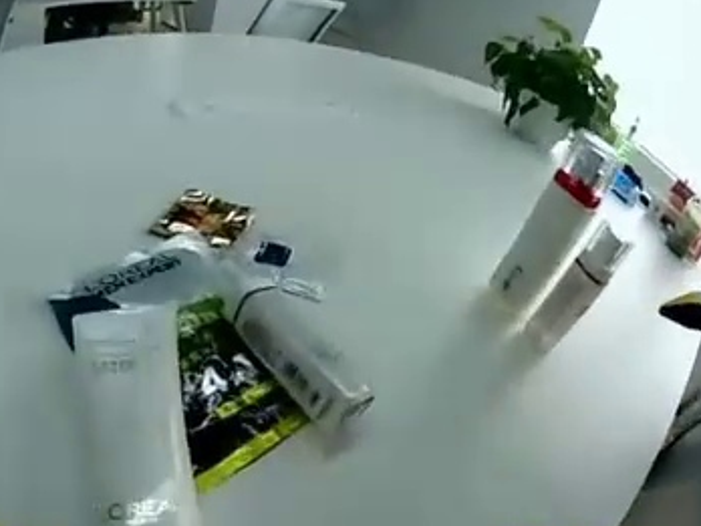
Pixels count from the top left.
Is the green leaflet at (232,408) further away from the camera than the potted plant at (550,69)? no
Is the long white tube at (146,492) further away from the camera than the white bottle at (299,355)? no
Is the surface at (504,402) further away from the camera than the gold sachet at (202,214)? no
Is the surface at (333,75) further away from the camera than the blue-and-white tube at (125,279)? yes
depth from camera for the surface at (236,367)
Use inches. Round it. I'd say 9 in.
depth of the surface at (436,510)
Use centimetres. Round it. I'd say 19 cm.
